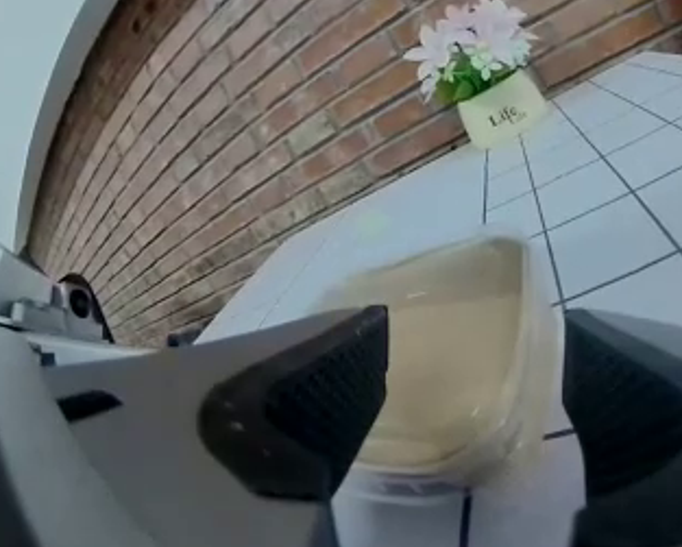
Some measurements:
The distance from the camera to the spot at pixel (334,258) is 475 mm.
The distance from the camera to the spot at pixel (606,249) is 148 mm.
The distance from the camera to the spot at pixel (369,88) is 525 mm.
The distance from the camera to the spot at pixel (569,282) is 157 mm.
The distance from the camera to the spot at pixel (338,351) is 88 mm.
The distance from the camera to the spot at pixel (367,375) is 102 mm.
